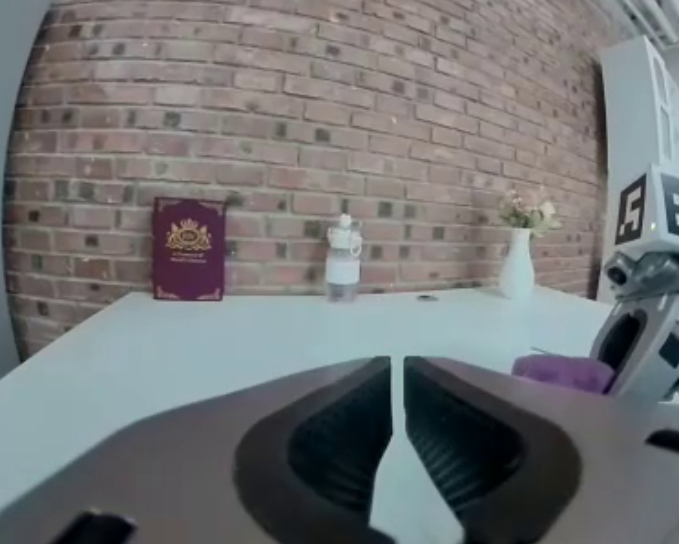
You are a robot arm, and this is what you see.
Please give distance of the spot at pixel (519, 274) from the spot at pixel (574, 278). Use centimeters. 67.3 cm.
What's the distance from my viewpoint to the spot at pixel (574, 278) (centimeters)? 101.0 cm.
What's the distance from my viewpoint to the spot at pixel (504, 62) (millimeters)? 704 mm.
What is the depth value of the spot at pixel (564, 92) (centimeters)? 79.2 cm.
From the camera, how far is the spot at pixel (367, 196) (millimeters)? 708 mm.
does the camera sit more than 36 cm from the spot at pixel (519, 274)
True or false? True.
